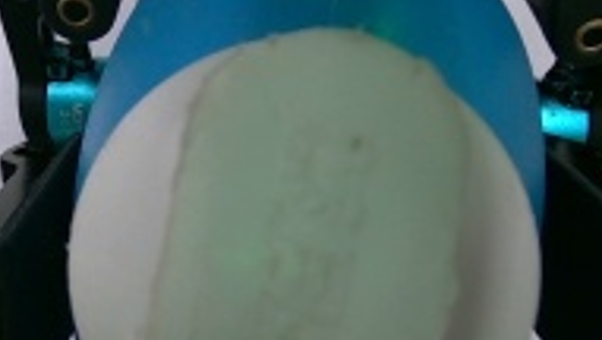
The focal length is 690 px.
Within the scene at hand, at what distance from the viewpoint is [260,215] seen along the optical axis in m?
0.059

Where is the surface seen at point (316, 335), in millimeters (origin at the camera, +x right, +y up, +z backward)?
(1, -14, -60)

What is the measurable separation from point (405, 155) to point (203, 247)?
0.019 meters

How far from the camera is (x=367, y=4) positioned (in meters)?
0.069

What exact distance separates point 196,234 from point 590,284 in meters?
0.051

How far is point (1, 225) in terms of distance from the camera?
74mm

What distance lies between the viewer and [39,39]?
103 millimetres

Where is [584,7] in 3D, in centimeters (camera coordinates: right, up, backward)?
(3.8, 2.2, -9.7)

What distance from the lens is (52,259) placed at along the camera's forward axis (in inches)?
3.29

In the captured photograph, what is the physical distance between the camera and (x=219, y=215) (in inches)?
2.33

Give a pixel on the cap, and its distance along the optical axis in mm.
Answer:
[310,259], 59 mm

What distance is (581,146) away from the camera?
0.385ft

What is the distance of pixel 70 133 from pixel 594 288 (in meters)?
0.081

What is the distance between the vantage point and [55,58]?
0.352ft

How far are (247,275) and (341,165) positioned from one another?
1.2 cm
